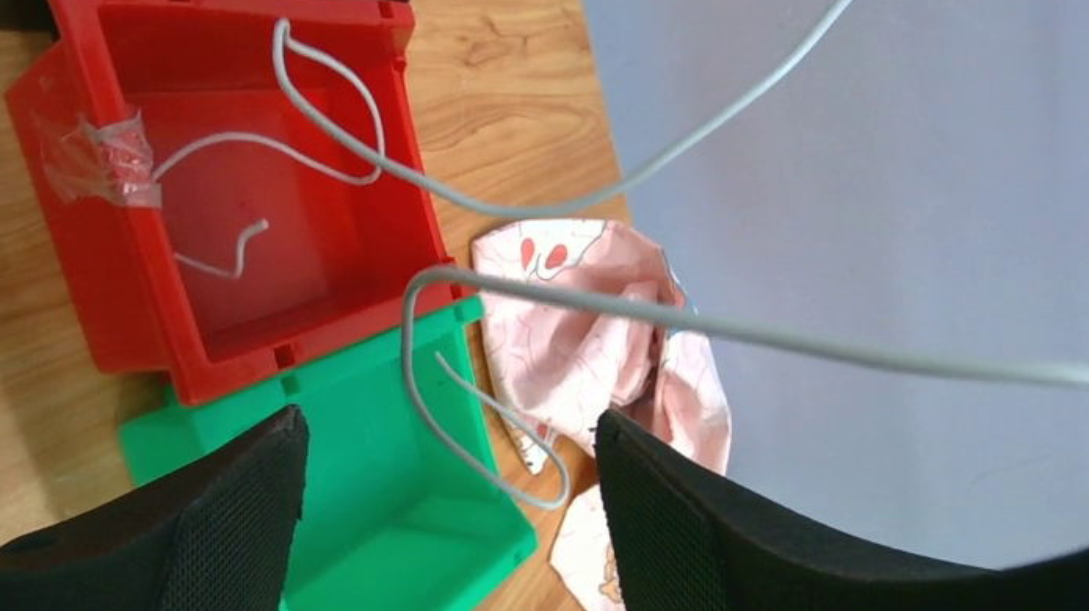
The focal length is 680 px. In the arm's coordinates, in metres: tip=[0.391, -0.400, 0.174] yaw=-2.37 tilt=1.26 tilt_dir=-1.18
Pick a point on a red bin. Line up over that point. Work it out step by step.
Red bin: pixel (149, 79)
Going straight down, the gripper lands at: (157, 437)
Error right in the image ≈ -0.019 m
Error up in the image ≈ 0.131 m
Image right, in the arm's axes = (cos(yaw), sin(yaw)) = (cos(-2.37), sin(-2.37)) = (-0.717, -0.697)
Image up, in the arm's axes = (-sin(yaw), cos(yaw)) = (0.697, -0.717)
Move = error right · image right + error up · image up = -0.019 · (-0.717, -0.697) + 0.131 · (0.697, -0.717) = (0.105, -0.081) m
Goal = tip + move = (0.391, -0.400) + (0.105, -0.081) = (0.496, -0.481) m
Distance to move = √(0.105² + (-0.081)²) = 0.133 m
Lined up before the move (within 0.02 m)? 0.133 ≥ 0.02, so no
